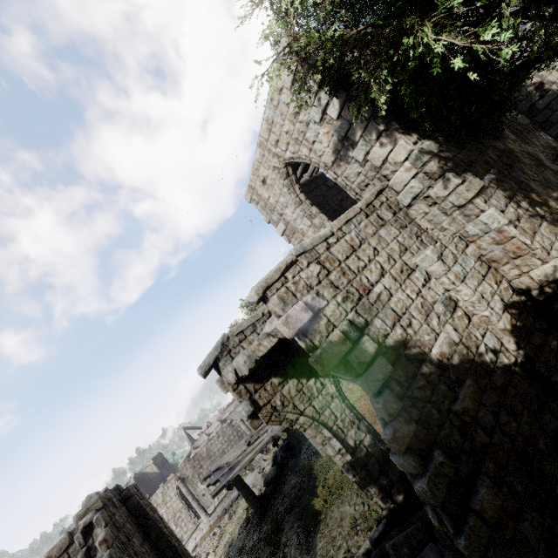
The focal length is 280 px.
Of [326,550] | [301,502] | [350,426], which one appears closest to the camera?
[350,426]

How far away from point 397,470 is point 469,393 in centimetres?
366

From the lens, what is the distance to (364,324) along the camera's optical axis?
5.46 metres

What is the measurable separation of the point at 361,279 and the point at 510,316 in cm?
345

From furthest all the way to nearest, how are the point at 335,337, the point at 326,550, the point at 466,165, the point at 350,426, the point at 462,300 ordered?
the point at 326,550 → the point at 350,426 → the point at 466,165 → the point at 462,300 → the point at 335,337

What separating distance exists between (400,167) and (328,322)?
4.50 meters

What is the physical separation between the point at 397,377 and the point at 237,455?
1120cm

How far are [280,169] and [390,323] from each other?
21.8ft

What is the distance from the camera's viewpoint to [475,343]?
5891mm

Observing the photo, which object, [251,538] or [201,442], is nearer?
[251,538]

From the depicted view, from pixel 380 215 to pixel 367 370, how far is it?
399cm

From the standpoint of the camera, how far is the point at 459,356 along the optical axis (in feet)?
18.5

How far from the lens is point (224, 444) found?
94.8 ft

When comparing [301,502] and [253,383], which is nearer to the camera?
[253,383]

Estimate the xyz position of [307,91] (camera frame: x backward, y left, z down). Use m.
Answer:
(-6.61, -0.67, -4.45)

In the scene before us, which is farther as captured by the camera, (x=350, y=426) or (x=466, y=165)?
(x=350, y=426)

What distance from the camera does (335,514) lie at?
962 cm

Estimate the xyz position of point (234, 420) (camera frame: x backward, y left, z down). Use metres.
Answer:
(-30.11, 4.75, 15.29)

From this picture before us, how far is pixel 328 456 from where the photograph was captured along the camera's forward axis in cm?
1242

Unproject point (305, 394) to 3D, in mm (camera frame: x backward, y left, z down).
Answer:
(-7699, -734, 3188)

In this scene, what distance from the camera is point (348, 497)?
31.6ft

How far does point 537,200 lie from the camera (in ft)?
22.6

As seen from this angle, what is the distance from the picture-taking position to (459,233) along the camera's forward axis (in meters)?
6.86
